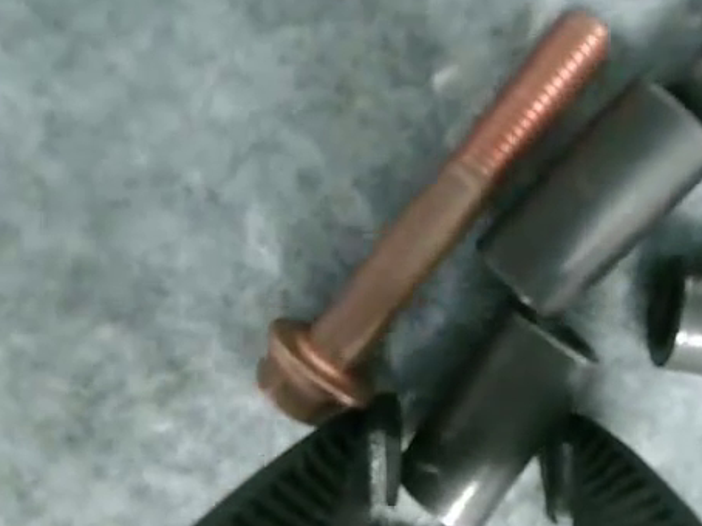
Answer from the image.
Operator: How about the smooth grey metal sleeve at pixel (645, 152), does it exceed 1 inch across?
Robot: No
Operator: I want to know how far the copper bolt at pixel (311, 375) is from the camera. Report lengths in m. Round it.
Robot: About 0.10 metres
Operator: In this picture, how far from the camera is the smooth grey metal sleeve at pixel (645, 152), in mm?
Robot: About 86 millimetres
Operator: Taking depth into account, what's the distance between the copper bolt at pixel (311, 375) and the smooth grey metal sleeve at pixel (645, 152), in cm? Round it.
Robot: About 6 centimetres
